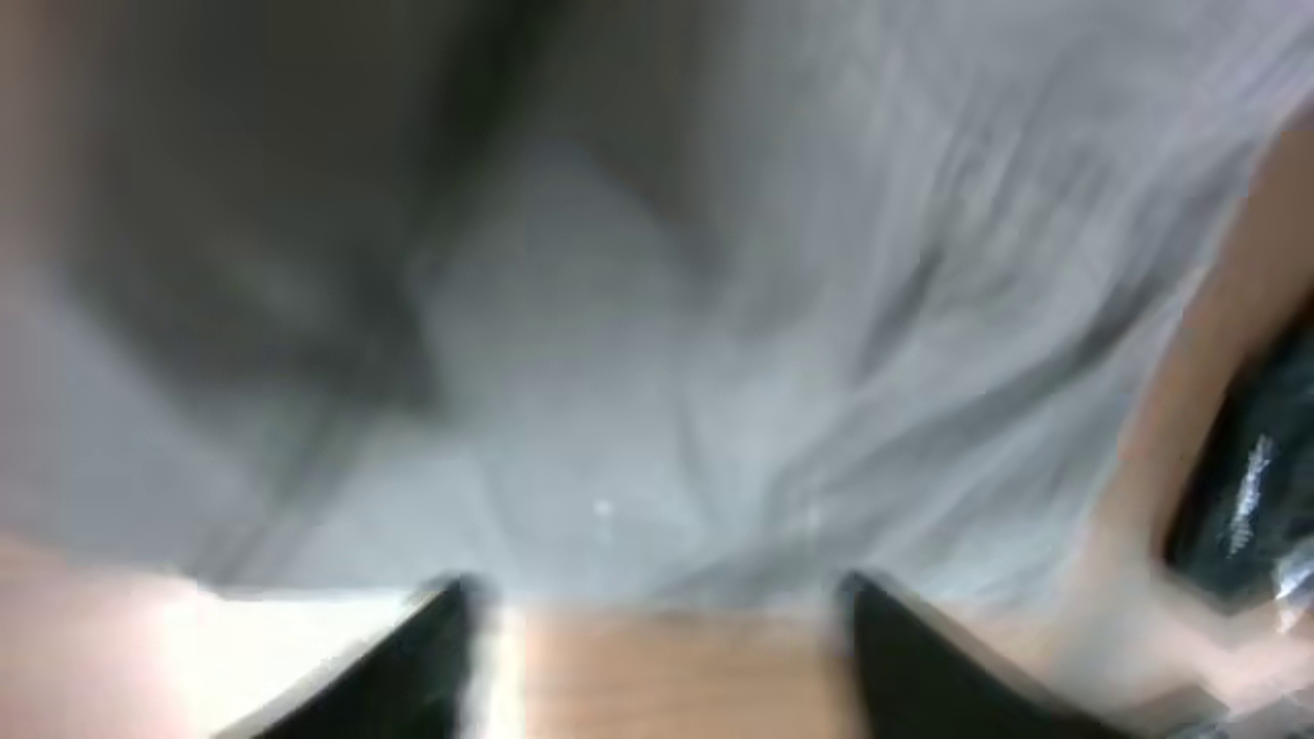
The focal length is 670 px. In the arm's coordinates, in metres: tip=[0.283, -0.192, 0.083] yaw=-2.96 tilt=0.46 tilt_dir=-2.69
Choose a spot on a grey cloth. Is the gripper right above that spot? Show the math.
Grey cloth: at (678, 308)
Where the gripper would land: (500, 387)
Gap right in the picture: about 0.052 m
Gap up in the picture: about 0.016 m
Picture right, in the arm's axes = (cos(yaw), sin(yaw)) = (cos(-2.96), sin(-2.96)) = (-0.984, -0.181)
Picture up, in the arm's axes = (-sin(yaw), cos(yaw)) = (0.181, -0.984)
Move = gap right * picture right + gap up * picture up = 0.052 * (-0.984, -0.181) + 0.016 * (0.181, -0.984) = (-0.048, -0.025) m
Target = tip + move = (0.283, -0.192) + (-0.048, -0.025) = (0.235, -0.217) m
Length of the move = sqrt((-0.048)^2 + (-0.025)^2) = 0.054 m
Lined up (within 0.02 m)? 0.054 >= 0.02, so no
